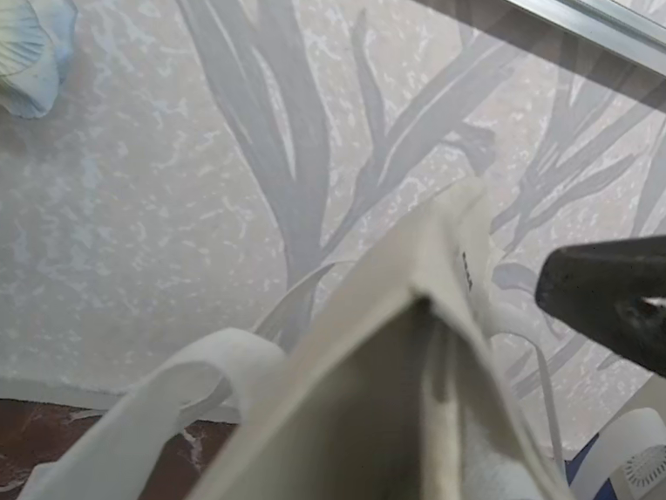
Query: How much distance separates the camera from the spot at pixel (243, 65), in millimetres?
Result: 454 mm
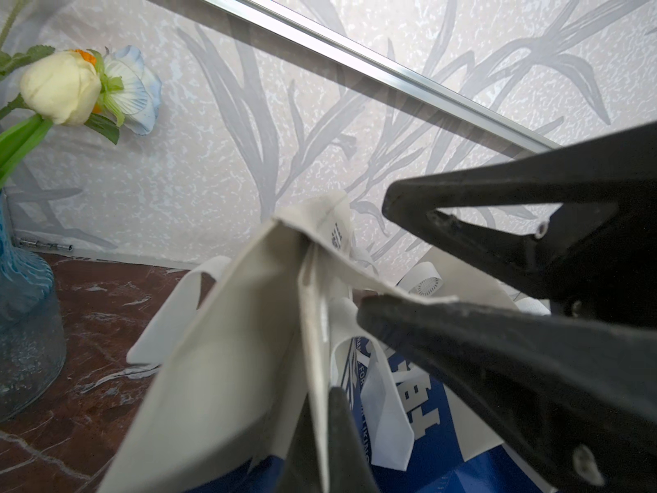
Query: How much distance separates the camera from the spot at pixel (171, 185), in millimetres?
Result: 453 mm
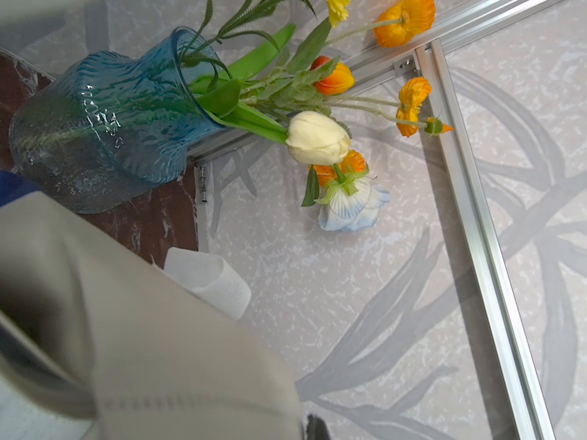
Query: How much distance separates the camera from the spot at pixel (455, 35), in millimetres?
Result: 439 mm
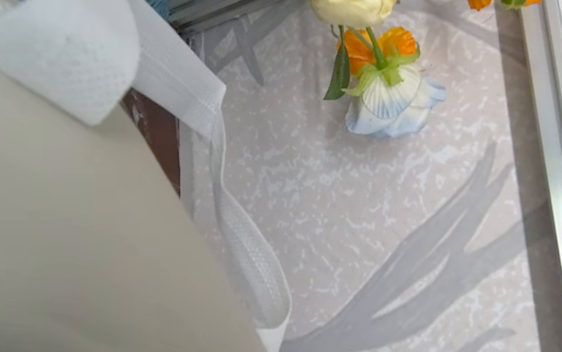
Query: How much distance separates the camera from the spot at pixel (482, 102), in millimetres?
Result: 432 mm
